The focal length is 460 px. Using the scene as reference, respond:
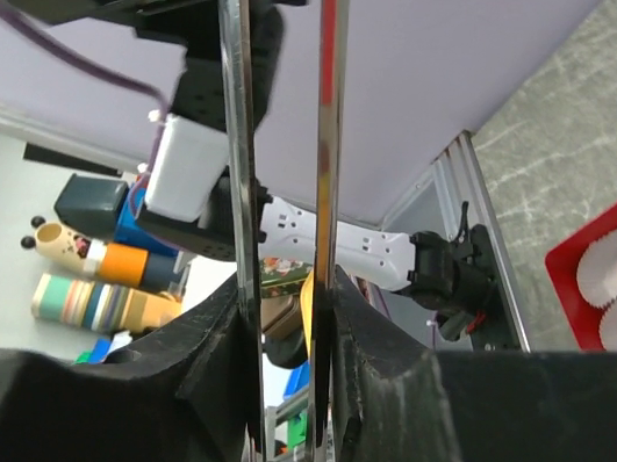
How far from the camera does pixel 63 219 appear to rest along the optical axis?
2783 millimetres

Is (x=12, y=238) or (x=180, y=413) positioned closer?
(x=180, y=413)

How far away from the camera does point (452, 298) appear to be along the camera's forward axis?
0.589 metres

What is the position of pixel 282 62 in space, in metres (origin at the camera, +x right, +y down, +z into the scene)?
(-0.039, -0.256, 0.682)

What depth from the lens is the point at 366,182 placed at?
0.891m

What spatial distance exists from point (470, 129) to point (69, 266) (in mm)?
2594

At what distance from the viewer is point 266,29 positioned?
10.57 inches

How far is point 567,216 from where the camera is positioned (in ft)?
1.797

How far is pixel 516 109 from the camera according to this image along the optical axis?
68.0 centimetres

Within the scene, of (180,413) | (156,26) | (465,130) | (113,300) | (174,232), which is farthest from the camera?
(113,300)

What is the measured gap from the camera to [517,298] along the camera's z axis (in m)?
0.583

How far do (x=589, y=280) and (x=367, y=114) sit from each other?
42.8 centimetres

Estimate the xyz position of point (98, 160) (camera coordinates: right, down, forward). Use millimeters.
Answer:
(-367, -123, 789)

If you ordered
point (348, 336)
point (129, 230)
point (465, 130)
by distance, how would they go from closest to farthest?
point (348, 336) → point (465, 130) → point (129, 230)

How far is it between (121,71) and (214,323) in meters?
0.687

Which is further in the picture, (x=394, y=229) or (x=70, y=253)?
(x=70, y=253)

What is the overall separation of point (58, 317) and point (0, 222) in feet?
2.365

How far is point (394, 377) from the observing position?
1.65 inches

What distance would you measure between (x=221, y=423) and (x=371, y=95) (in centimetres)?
70.3

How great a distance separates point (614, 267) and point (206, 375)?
48.7cm

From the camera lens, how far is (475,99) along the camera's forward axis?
729 millimetres

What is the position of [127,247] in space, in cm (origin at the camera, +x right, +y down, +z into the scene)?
(-112.9, 10.3, 284.1)

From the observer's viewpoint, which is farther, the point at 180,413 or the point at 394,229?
the point at 394,229
